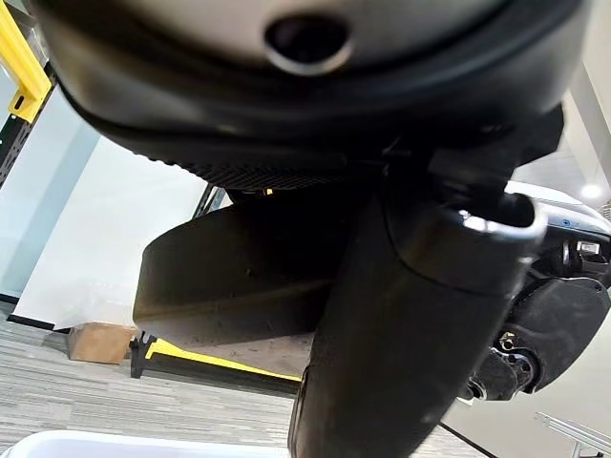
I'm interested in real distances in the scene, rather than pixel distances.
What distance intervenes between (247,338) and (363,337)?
0.145 feet

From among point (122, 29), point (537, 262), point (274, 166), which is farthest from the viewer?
point (537, 262)

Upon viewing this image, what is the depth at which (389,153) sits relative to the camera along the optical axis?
6.3 centimetres

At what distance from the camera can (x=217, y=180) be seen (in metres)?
0.081

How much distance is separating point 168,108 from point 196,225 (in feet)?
0.186

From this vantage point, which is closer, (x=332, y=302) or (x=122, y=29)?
(x=122, y=29)

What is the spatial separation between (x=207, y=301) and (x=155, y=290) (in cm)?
2.3

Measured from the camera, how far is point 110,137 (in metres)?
0.062

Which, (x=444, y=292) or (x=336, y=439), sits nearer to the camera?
(x=444, y=292)

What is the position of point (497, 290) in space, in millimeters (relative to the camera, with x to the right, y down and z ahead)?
(37, 10, 59)

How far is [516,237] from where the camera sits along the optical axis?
0.057 m

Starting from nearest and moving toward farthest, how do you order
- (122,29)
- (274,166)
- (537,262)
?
(122,29), (274,166), (537,262)

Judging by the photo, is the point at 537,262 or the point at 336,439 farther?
the point at 537,262

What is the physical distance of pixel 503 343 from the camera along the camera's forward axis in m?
0.179

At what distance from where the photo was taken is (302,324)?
0.300 ft

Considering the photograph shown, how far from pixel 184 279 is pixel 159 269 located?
0.013 metres

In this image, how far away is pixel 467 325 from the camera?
0.063m

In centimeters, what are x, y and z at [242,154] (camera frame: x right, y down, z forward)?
(-1.6, -1.9, 6.2)

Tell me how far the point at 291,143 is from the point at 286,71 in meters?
0.013

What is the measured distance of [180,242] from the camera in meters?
0.105

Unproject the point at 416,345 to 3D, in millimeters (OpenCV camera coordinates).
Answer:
(23, 24, 67)

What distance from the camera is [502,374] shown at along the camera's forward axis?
17.5 centimetres
